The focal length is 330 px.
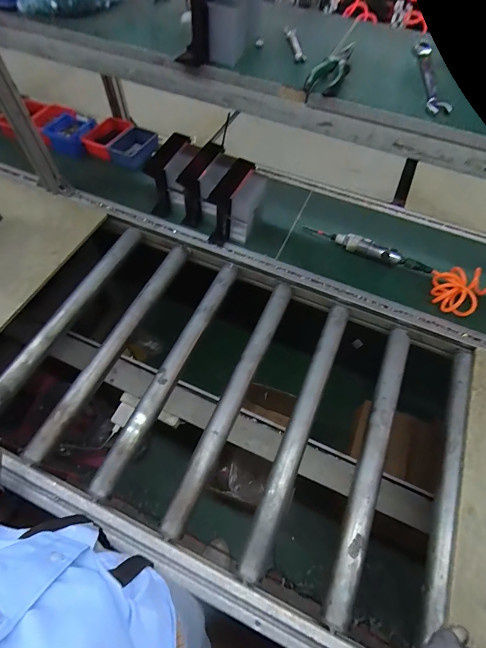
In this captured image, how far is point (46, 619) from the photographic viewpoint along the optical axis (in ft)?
0.717

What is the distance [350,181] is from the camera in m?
1.026

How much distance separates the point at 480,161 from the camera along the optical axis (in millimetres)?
498

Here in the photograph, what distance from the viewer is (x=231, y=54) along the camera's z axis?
0.564 metres

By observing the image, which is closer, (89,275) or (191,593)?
(191,593)

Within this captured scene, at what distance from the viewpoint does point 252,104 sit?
0.566m

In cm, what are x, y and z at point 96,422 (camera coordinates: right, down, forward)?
(-57.4, 38.6, 131.7)

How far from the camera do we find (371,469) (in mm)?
636

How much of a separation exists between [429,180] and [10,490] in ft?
4.380

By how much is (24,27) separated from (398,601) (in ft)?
5.683

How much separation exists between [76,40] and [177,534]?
86.3cm

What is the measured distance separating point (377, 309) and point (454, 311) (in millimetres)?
169

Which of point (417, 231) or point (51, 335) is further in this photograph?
point (417, 231)

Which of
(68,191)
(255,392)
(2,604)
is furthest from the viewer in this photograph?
(255,392)

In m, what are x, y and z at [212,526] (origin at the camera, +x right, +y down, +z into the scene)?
(-0.109, 0.719, 1.187)

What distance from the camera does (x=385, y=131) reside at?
523mm

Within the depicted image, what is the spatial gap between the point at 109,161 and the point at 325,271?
2.377 ft

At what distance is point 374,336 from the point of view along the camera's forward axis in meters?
1.551

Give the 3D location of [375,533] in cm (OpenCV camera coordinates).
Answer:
(43.6, 69.4, 110.7)

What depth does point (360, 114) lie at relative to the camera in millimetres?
502

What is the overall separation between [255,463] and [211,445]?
575 mm

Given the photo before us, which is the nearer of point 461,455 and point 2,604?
point 2,604

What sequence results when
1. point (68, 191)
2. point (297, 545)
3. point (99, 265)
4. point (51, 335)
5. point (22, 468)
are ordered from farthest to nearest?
point (297, 545), point (68, 191), point (99, 265), point (51, 335), point (22, 468)
